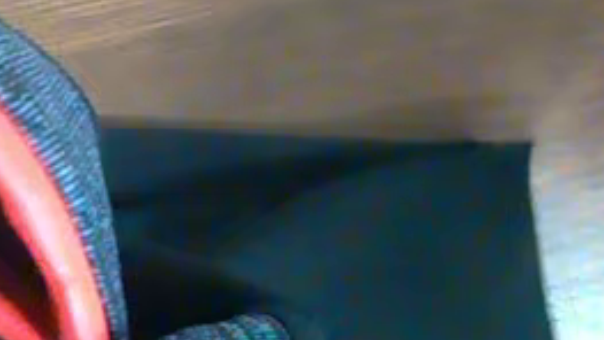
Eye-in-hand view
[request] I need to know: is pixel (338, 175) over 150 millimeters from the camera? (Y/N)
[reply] Y
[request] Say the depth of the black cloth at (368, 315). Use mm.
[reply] approximately 291 millimeters
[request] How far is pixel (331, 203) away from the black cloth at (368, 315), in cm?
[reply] approximately 4.4 centimeters
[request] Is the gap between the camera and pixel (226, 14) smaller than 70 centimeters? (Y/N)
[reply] Y
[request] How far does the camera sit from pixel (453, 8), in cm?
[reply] approximately 31.9 centimeters
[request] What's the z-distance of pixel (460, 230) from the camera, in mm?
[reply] approximately 313 millimeters
